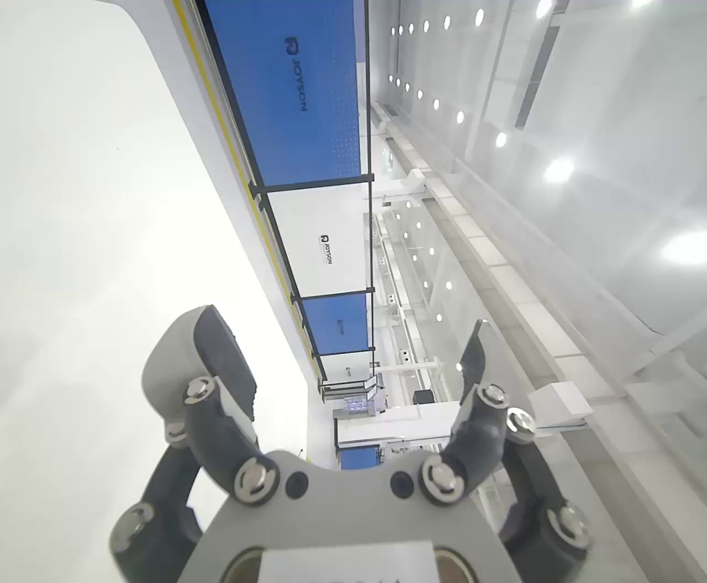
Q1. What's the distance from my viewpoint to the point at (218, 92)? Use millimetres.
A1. 1631

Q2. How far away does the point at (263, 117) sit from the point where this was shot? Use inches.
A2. 71.1

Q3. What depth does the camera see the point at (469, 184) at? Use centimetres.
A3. 455.0

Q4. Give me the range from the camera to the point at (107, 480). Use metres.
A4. 0.198

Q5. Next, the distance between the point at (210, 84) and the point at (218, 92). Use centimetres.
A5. 8.4

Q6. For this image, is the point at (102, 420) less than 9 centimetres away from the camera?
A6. No.

